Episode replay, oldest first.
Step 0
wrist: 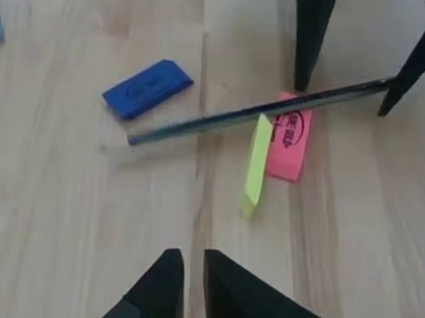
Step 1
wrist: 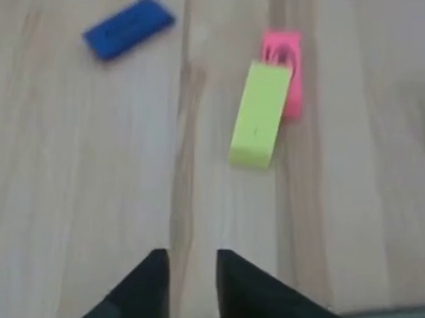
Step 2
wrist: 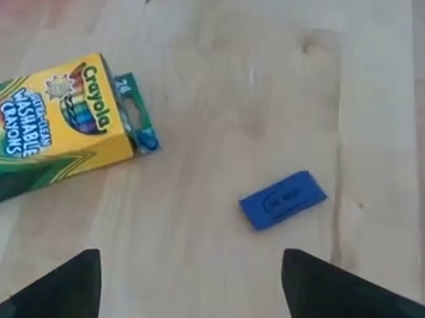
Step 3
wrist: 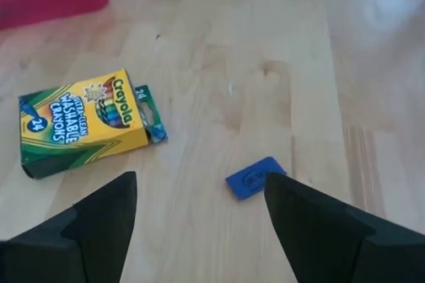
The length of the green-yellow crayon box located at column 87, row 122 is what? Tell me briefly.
Estimated 0.118 m.

